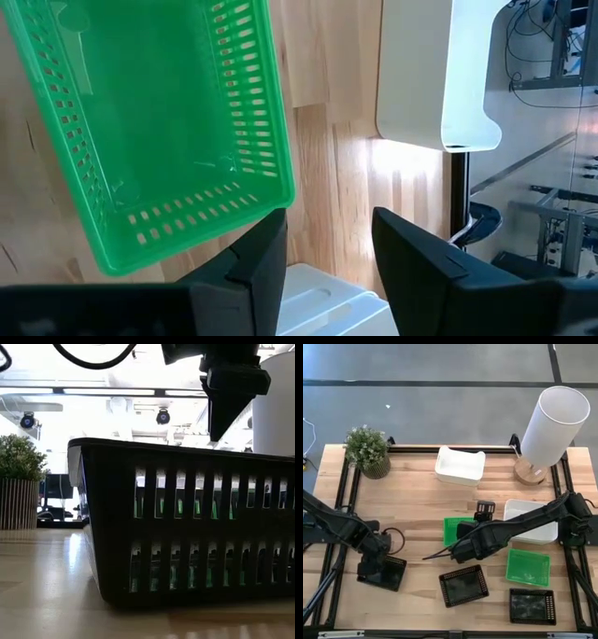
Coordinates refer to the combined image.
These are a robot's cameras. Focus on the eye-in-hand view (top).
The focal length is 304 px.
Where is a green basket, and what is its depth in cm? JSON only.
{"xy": [160, 122], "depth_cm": 20.5}
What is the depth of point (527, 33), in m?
2.61
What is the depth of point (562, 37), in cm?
249.1
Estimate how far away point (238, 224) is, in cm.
18.1
